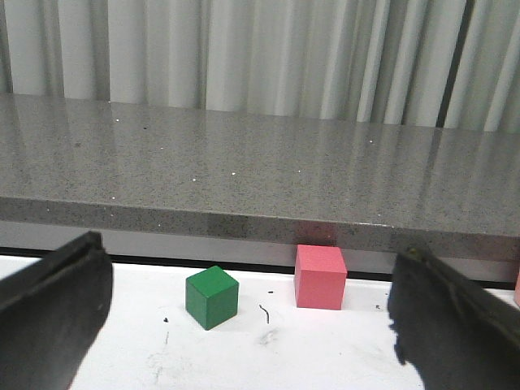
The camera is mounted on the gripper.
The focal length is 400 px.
Operator: To end up at the pink cube at (320, 272), should the green cube at (212, 290) be nudged left or right?
A. left
B. right
Robot: B
Operator: Is the green cube at (212, 290) wider than what fits between fingers that open to 200 millimeters?
A. Yes
B. No
Robot: B
Operator: Does the pink cube at (320, 272) measure more than 110 millimeters in width?
A. No
B. Yes
Robot: A
